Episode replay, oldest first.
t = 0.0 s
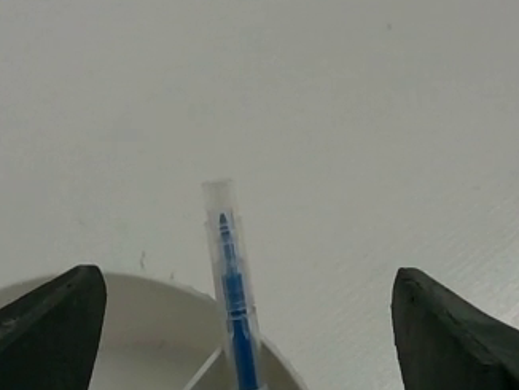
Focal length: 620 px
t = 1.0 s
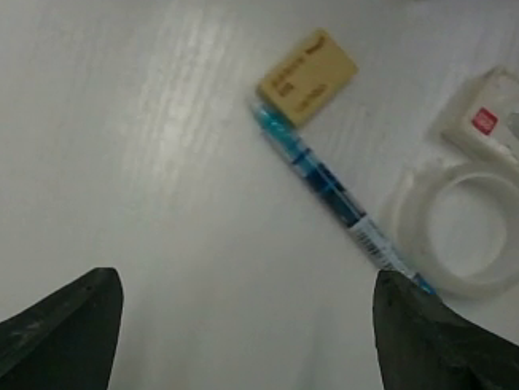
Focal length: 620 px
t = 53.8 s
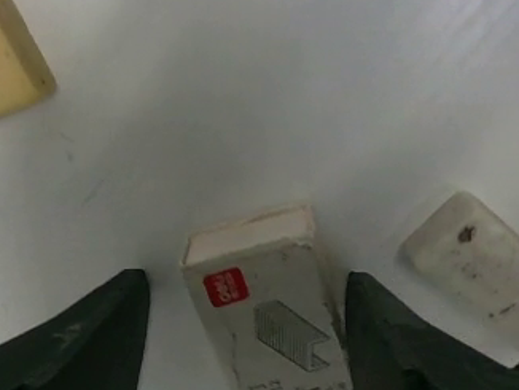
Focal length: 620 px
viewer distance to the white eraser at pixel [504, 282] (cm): 14
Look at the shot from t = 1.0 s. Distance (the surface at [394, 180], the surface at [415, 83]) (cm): 4
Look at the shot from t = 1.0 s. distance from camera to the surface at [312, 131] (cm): 24
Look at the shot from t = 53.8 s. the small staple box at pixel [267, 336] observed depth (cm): 13
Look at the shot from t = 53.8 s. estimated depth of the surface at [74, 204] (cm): 14
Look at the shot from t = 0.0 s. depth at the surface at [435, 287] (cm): 12
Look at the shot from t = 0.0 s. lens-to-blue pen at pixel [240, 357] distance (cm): 15
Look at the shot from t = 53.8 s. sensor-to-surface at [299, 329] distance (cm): 13
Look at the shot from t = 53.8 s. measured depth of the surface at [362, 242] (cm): 15
